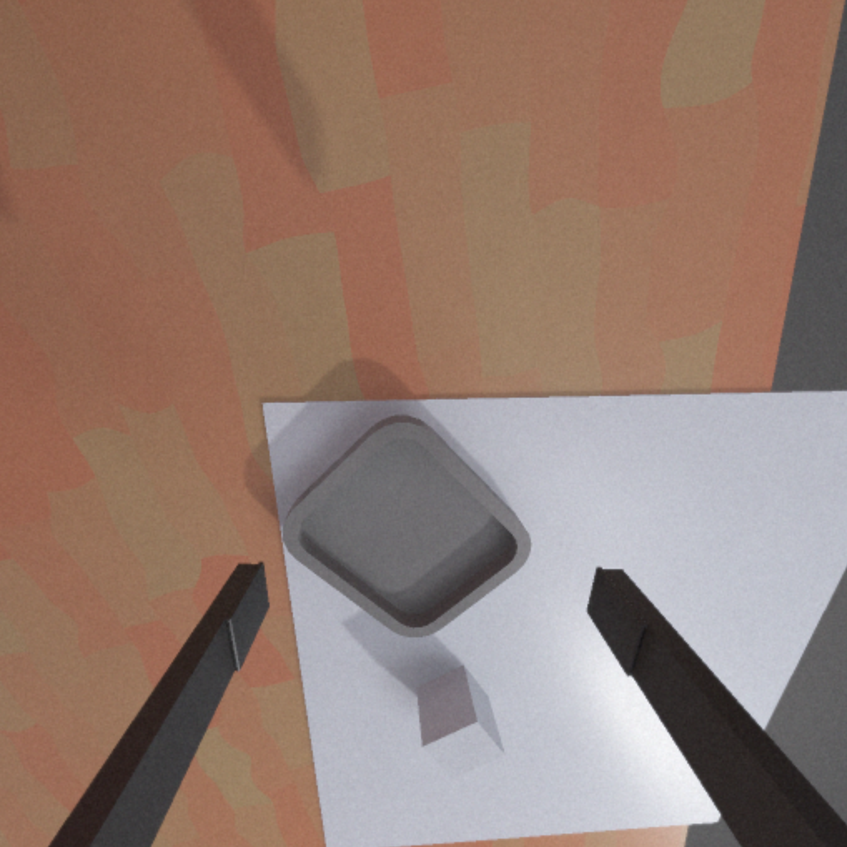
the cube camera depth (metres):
0.20
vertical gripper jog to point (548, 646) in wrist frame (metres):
down: 0.11
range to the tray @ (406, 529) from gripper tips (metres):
0.07
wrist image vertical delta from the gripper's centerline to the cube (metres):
down: 0.12
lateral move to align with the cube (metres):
right: 0.02
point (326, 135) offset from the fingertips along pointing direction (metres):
0.07
